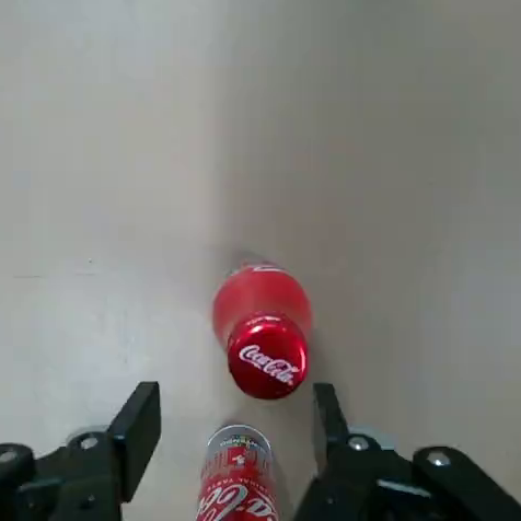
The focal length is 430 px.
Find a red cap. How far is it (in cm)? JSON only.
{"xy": [266, 346], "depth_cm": 14.7}
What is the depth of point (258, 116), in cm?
31.6
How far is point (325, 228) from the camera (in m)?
0.323
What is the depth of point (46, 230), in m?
0.319
